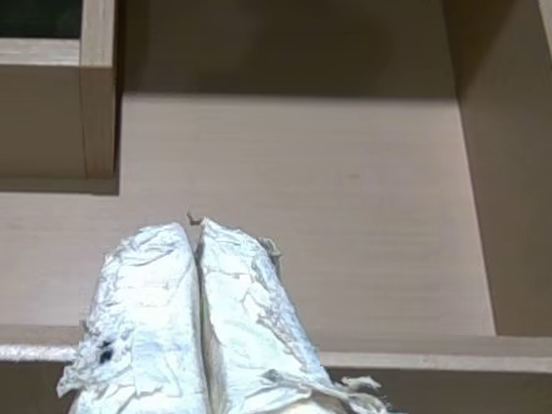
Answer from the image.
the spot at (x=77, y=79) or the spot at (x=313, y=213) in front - The spot at (x=77, y=79).
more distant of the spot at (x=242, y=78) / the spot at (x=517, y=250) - The spot at (x=242, y=78).
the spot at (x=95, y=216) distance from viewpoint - 48.7 cm.
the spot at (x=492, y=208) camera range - 51.1 cm.
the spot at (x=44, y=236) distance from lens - 47.3 cm.
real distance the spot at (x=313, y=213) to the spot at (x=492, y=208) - 10.4 cm.
